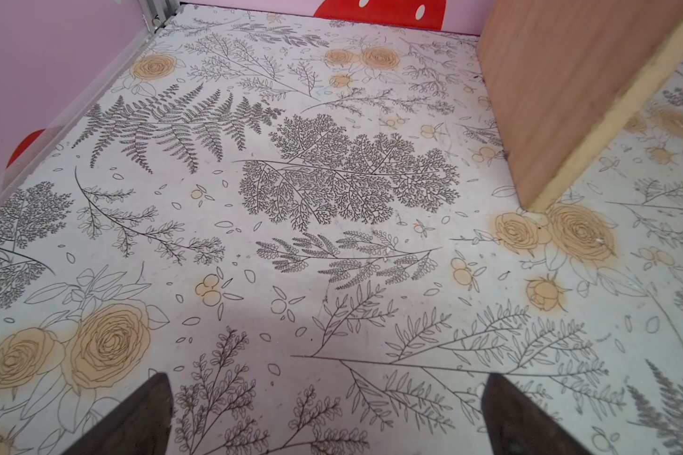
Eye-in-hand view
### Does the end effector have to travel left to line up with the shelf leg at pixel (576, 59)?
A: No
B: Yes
A

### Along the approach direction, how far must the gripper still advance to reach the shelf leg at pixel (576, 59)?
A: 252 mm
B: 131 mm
B

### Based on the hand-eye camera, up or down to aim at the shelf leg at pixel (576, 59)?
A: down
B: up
B

